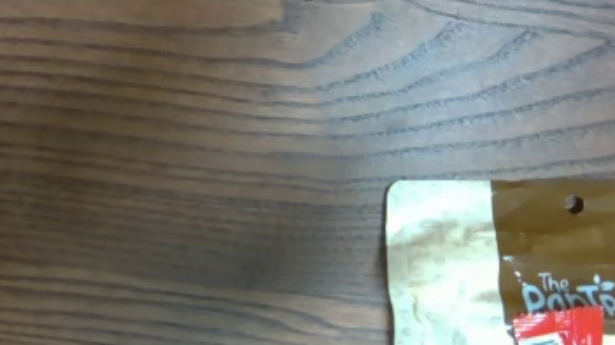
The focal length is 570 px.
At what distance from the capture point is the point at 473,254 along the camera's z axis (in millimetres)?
237

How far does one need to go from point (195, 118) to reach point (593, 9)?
16.7 centimetres

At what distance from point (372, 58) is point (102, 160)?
120mm

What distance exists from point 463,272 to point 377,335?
4.9cm

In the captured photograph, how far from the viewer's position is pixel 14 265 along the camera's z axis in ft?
0.790

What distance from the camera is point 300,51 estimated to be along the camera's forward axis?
0.235 metres

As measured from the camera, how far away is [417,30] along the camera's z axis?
23.6cm

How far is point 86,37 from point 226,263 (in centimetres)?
11.1

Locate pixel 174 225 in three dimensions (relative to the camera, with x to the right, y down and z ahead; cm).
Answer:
(-5.8, 2.3, 24.2)

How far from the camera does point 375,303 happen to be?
0.251 metres

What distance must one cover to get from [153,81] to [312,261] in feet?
0.334

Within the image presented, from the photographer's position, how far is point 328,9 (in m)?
0.234

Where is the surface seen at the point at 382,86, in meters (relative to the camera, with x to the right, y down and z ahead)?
(0.030, -0.035, 0.239)

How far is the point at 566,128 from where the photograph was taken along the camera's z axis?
24.5 centimetres

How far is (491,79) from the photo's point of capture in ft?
0.790

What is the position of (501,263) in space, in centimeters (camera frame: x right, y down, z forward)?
(7.9, 3.8, 23.7)

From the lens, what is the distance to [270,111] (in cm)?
23.8

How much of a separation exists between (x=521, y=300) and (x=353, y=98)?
107mm
